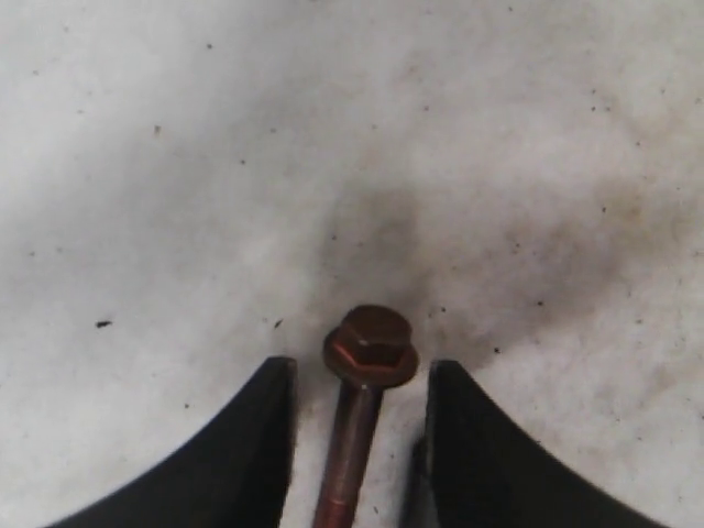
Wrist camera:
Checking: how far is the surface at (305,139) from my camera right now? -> Looking through the camera, the surface at (305,139) is about 11 cm away.
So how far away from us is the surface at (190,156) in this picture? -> The estimated depth of the surface at (190,156) from the camera is 10 cm.
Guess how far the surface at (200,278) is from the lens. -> The surface at (200,278) has a depth from the camera of 11 cm.
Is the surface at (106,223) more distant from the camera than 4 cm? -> Yep
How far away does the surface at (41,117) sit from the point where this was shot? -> From where the picture was taken, the surface at (41,117) is about 10 cm away.
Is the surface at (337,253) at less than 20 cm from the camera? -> Yep
